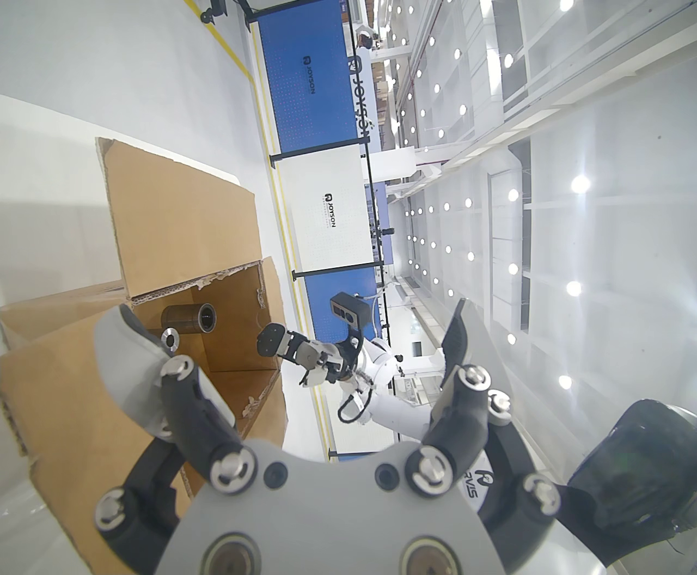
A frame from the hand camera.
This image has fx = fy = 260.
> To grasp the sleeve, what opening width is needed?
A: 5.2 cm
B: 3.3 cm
A: 5.2 cm
